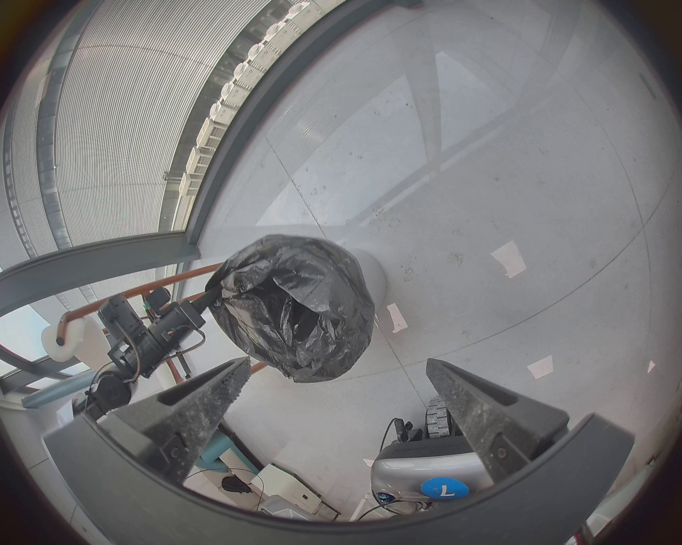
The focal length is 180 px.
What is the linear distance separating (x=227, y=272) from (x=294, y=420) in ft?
3.29

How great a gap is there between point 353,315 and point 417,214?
276 mm

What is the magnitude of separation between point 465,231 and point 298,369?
409 millimetres

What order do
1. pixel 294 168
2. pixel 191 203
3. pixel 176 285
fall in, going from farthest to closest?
pixel 176 285, pixel 191 203, pixel 294 168

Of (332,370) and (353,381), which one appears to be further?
(353,381)

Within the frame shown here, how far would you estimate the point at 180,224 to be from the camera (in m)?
0.80

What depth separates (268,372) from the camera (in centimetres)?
82.9

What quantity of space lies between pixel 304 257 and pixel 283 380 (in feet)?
2.60

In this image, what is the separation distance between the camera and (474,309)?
35.2cm

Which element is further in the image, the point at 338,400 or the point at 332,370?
the point at 338,400

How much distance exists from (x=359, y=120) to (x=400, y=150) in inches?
5.30

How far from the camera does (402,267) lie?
41.5 cm

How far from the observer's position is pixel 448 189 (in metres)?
0.33

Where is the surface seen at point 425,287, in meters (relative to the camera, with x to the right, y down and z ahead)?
(0.193, 0.034, 0.399)

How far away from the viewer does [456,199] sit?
0.33m

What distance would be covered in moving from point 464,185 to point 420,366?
1.479ft

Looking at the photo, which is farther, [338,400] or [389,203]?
[338,400]

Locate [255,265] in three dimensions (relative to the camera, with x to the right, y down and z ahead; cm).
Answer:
(-12.6, -1.1, 25.8)

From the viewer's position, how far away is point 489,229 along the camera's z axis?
30.6cm

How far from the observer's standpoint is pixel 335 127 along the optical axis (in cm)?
40.6

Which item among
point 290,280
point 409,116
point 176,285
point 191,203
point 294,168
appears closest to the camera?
point 290,280

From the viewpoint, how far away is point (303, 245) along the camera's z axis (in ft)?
0.79

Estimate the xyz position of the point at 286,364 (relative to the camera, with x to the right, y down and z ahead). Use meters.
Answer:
(-0.093, 0.158, 0.293)
